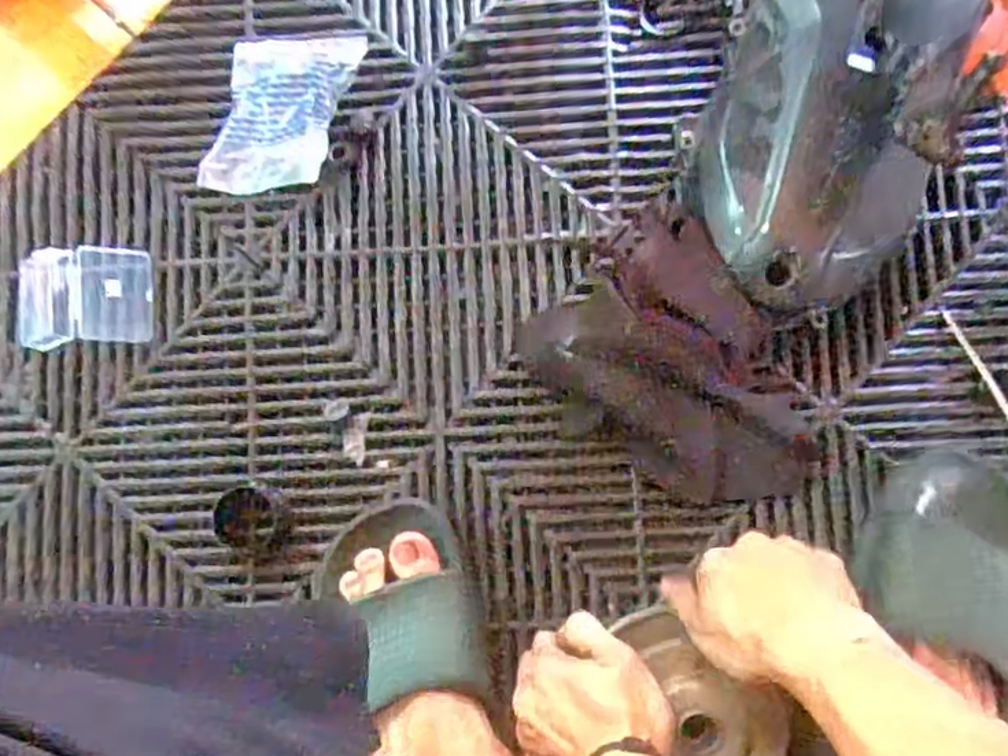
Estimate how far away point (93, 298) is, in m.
0.65
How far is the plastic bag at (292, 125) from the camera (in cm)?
65.4
